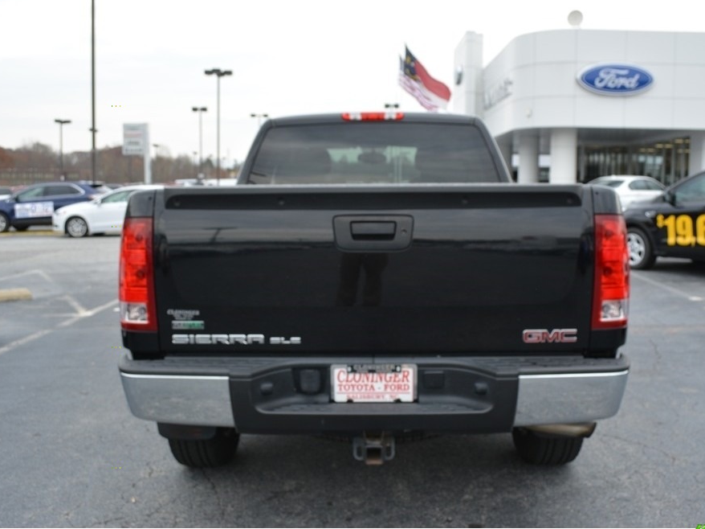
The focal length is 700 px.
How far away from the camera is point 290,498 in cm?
352

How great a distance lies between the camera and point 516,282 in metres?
2.87

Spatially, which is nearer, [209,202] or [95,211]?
[209,202]

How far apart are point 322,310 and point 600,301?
3.80 feet

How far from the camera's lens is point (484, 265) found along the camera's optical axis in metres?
2.86

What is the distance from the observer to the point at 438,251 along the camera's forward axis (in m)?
2.86

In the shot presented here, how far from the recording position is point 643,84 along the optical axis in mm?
31999

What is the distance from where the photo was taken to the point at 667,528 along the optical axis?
3141 millimetres

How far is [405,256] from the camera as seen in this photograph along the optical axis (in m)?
2.86

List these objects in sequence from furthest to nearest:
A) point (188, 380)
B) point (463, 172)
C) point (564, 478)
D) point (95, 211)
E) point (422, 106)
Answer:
point (422, 106) > point (95, 211) > point (463, 172) > point (564, 478) > point (188, 380)

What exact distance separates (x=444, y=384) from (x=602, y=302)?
29.4 inches

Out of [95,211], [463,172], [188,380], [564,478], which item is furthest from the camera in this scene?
[95,211]

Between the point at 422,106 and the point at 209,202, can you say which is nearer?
the point at 209,202

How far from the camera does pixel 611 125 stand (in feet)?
107

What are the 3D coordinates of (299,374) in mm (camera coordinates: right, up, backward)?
(-220, -451, -2880)

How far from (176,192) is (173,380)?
2.54ft

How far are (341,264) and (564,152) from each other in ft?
109

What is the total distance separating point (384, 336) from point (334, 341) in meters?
0.21

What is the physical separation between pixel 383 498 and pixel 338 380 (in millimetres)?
967

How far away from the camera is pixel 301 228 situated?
287 centimetres

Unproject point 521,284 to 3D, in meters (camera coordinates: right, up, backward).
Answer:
(0.70, -0.08, -2.87)

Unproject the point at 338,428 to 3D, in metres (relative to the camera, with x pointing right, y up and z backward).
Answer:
(-0.06, -0.67, -2.84)

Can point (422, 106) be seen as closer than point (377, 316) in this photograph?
No
